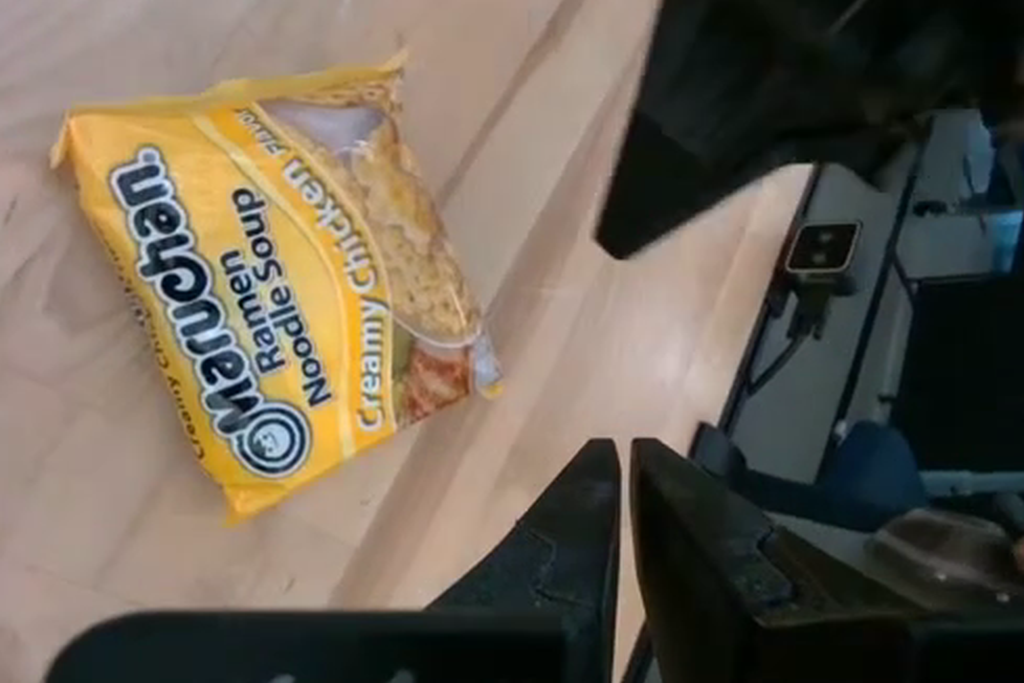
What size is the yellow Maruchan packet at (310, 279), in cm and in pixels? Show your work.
Real size ≈ 12.2 cm
Edges: (216, 88), (389, 437)
Size in the image = √((389 - 216)² + (437 - 88)²) = 390 px
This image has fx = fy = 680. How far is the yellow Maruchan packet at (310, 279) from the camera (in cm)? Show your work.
Distance from the camera = focal length · real size / size in the image = 680 · 12.2 / 390 = 21.3 cm
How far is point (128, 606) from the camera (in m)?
0.208
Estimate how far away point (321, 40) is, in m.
0.248
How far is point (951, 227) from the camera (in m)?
3.060
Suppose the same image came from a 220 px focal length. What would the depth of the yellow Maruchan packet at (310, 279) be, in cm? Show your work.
Distance from the camera = focal length · real size / size in the image = 220 · 12.2 / 390 = 6.9 cm
